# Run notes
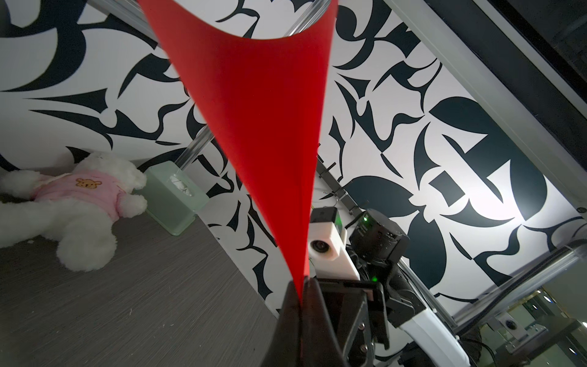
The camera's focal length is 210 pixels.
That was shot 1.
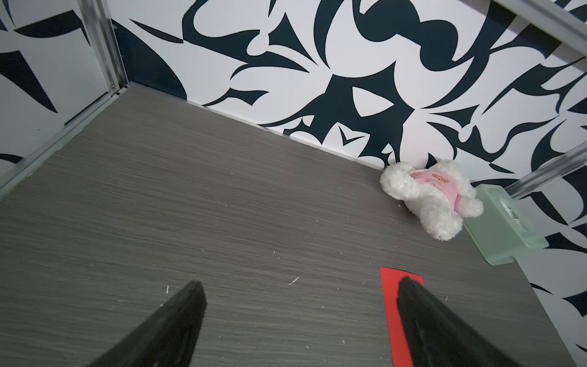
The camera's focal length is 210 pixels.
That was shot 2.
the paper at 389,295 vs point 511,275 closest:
the paper at 389,295
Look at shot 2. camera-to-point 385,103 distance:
51.3 centimetres
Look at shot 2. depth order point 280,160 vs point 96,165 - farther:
point 280,160
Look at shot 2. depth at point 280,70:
46.2 centimetres
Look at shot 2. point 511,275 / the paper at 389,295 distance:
43.9 centimetres
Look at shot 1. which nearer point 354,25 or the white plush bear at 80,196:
the white plush bear at 80,196
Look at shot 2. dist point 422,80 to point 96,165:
67.9 centimetres
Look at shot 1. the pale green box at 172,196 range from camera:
60.2 centimetres
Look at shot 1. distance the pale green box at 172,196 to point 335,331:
57.9 centimetres
